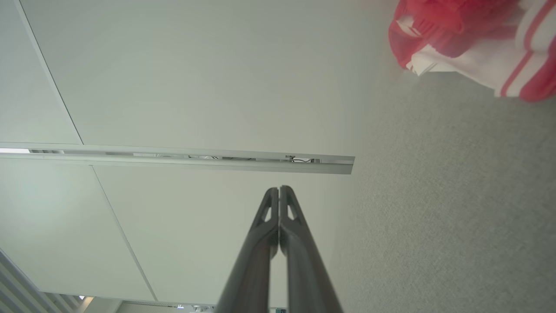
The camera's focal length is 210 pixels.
What's the camera depth reading for the spot at pixel (148,115)? ~679 mm
What depth does the camera see the garment seen at (468,43) at? ~144 mm
Say whether the spot at pixel (82,160) is located less than 2000 mm from the camera that shot this. yes
I need to know if the spot at pixel (244,161) is closer than 340 mm to the camera. no
How far does the spot at pixel (182,146) lie from the point of view of this shot? ~731 mm
Camera distance of the spot at pixel (155,124)? ~693 mm
Quick check: how far is the garment seen at (468,43) from the spot at pixel (105,216)? ~1175 mm
